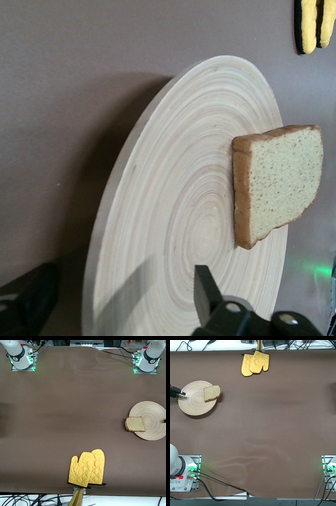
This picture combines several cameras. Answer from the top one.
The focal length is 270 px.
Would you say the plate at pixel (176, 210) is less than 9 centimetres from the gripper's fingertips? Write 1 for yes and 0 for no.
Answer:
1
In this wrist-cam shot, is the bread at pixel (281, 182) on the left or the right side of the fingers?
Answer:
From the hand's current position, the bread at pixel (281, 182) is to the right.
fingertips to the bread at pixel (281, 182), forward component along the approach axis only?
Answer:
Depth-wise, along the approach, the bread at pixel (281, 182) lies in front of the fingers by 12.3 centimetres.
